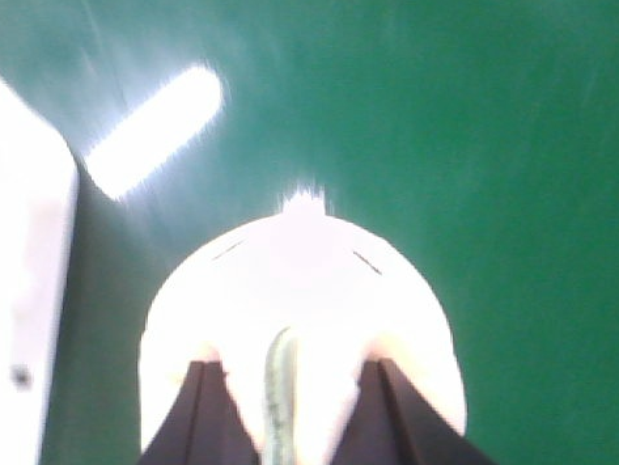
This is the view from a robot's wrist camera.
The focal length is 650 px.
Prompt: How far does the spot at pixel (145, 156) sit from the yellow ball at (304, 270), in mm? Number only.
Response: 190

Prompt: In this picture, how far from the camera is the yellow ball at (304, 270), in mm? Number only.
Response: 120

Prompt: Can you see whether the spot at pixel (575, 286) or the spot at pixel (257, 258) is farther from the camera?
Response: spot at pixel (575, 286)

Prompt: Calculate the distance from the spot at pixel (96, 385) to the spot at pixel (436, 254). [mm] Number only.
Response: 146

